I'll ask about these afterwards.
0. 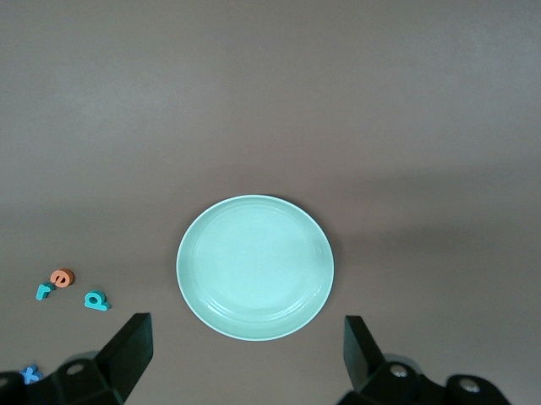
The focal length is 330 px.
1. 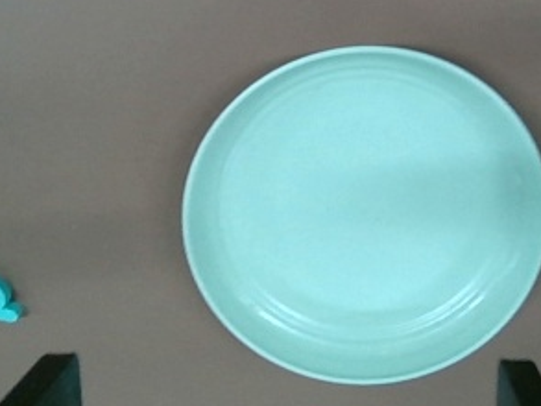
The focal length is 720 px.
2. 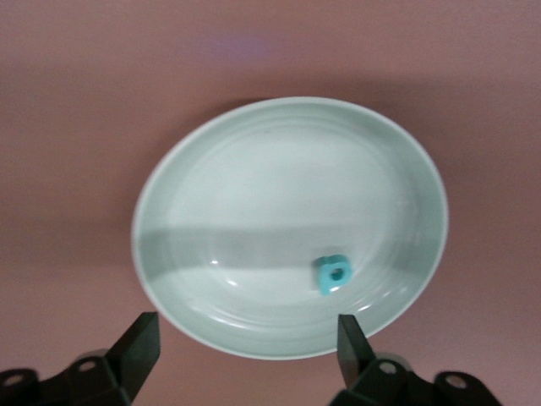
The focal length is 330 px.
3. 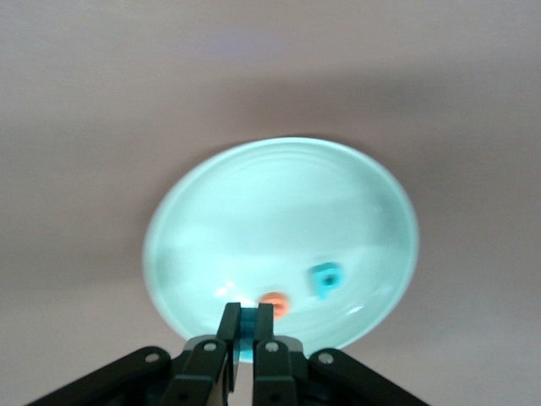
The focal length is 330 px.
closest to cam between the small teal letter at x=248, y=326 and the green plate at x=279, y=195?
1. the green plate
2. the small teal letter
2
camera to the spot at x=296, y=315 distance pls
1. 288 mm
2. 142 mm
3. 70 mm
1
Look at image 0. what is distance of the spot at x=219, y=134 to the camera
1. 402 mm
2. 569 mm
1
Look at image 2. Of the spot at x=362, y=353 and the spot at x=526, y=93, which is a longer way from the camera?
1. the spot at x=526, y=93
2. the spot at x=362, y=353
1
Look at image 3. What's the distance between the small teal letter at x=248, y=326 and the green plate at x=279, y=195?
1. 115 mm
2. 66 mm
1
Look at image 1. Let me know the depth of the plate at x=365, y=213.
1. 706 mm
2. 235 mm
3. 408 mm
3
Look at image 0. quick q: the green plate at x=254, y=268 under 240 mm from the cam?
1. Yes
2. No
2
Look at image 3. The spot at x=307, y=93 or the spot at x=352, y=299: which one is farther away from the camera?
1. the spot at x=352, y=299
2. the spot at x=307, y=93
1
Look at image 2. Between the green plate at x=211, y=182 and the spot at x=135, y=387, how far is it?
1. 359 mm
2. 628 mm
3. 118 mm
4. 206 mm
3
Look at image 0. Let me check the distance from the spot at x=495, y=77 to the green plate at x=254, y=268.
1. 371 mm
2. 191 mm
1
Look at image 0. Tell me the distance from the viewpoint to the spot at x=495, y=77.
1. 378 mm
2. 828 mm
1
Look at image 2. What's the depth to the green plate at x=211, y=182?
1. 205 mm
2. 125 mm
1
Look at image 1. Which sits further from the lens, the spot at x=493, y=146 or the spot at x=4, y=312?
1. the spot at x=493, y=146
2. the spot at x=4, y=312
2
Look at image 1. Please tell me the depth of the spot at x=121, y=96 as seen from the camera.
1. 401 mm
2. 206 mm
1
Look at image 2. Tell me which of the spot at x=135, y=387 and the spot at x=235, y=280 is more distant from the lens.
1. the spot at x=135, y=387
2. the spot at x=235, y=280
2
